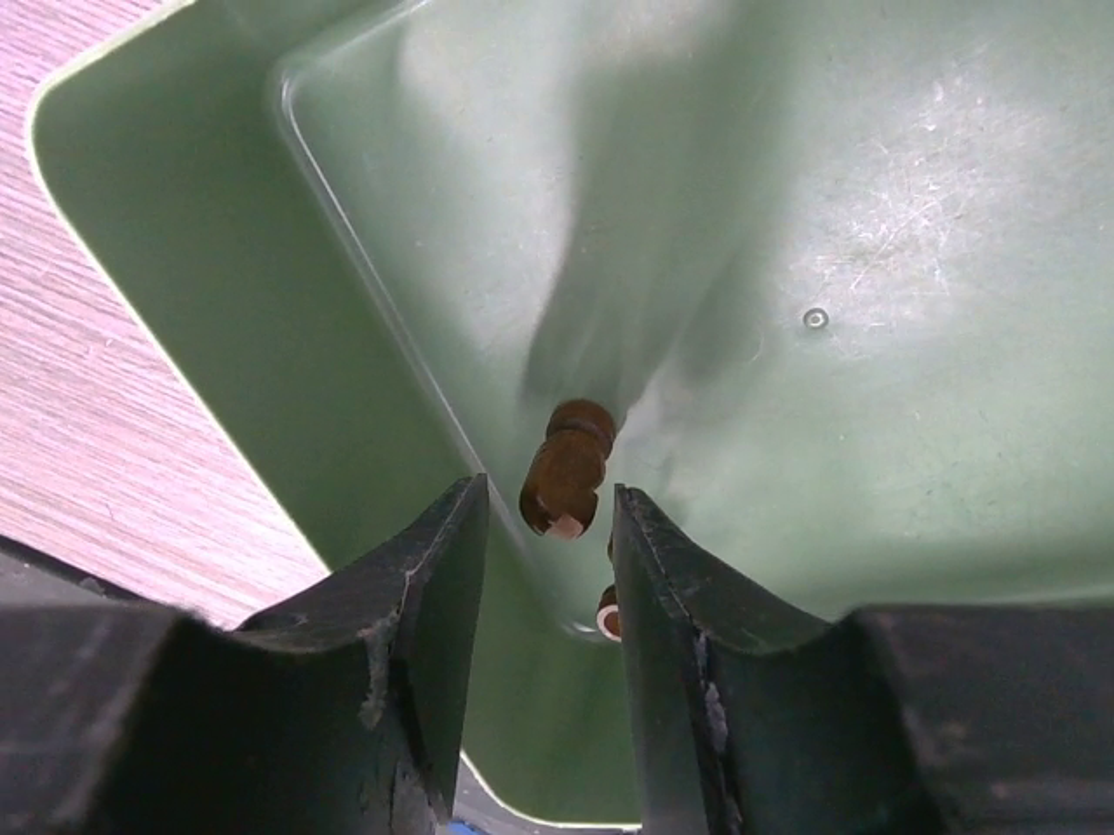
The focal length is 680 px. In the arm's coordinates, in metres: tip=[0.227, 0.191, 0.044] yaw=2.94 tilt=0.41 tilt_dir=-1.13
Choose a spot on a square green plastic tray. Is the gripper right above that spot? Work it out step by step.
Square green plastic tray: at (404, 227)
Where the gripper would land: (546, 499)
Offset right in the picture ≈ -0.042 m
Offset up in the picture ≈ 0.049 m
Picture right, in the arm's axes = (cos(yaw), sin(yaw)) = (cos(2.94), sin(2.94)) = (-0.980, 0.200)
Picture up, in the arm's axes = (-sin(yaw), cos(yaw)) = (-0.200, -0.980)
Move = offset right × picture right + offset up × picture up = -0.042 × (-0.980, 0.200) + 0.049 × (-0.200, -0.980) = (0.031, -0.056) m
Goal = tip + move = (0.227, 0.191) + (0.031, -0.056) = (0.258, 0.135) m
Length of the move = √(0.031² + (-0.056)²) = 0.064 m
Lined up (within 0.02 m)? 0.064 ≥ 0.02, so no
